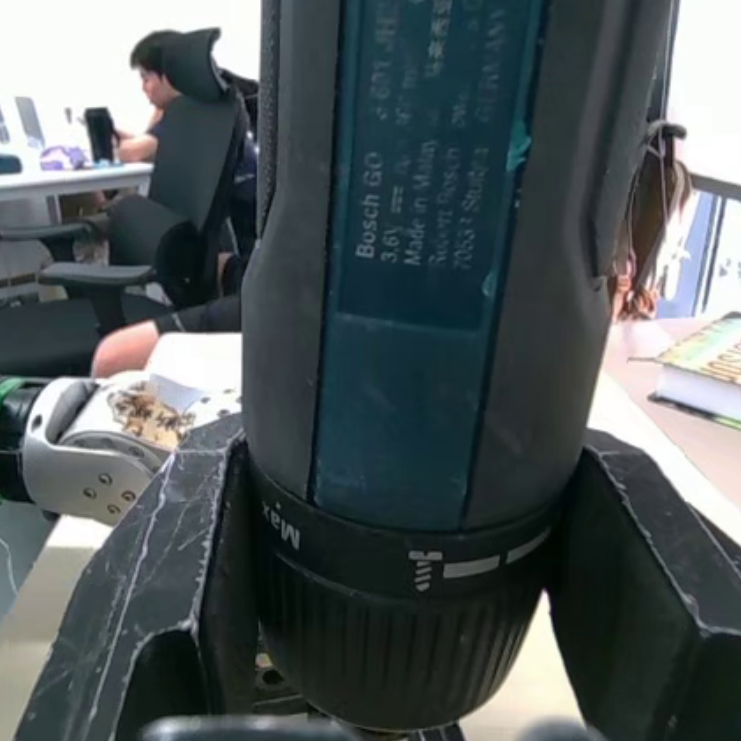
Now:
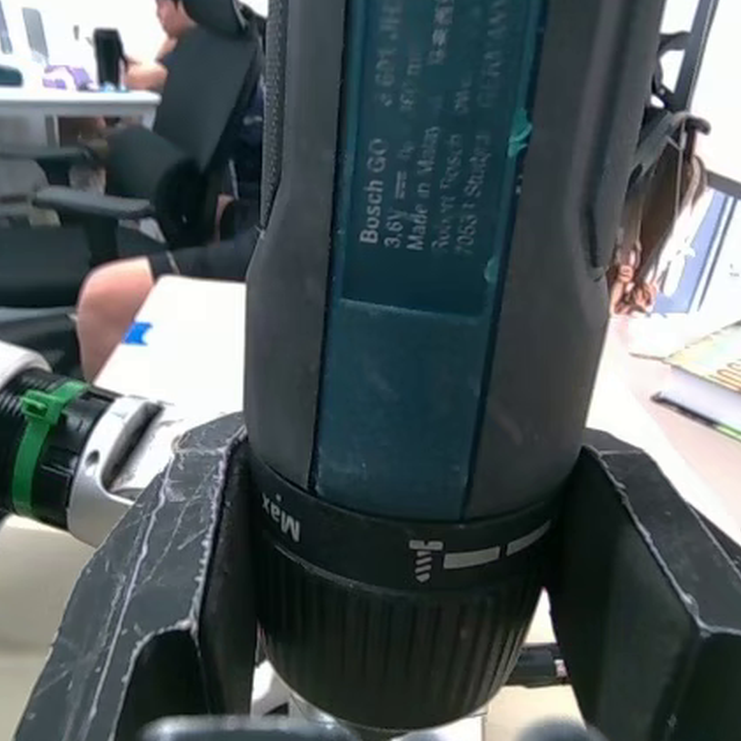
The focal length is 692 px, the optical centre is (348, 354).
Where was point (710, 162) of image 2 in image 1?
[693, 166]
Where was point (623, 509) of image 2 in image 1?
on the gripper
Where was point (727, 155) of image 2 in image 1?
[707, 156]
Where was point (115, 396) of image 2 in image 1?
moved
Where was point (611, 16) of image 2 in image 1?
on the gripper
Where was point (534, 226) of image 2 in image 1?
on the gripper
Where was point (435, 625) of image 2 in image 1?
on the gripper
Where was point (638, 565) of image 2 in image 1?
on the gripper
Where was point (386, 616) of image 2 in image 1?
on the gripper
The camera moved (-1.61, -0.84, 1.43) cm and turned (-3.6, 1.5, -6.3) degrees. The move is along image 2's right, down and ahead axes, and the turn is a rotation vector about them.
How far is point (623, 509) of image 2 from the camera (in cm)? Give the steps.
Same point in image 1: it moves with the camera, so can't triangulate
Depth by eye ≈ 6.8 cm
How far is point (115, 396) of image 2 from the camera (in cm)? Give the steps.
Same point in image 1: it moved, so can't triangulate
Depth by eye ≈ 27.3 cm
